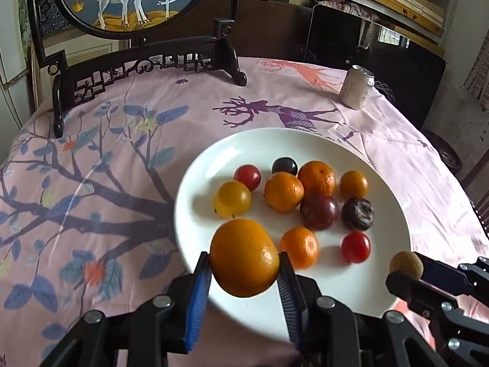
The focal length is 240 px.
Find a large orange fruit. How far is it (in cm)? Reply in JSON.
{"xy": [243, 256], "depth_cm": 10.3}
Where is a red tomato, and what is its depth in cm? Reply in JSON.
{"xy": [356, 244], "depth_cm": 20.6}
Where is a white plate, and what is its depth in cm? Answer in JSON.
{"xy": [358, 285], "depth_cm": 20.5}
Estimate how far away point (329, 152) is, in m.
0.30
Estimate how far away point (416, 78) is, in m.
1.11
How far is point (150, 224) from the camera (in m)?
0.23
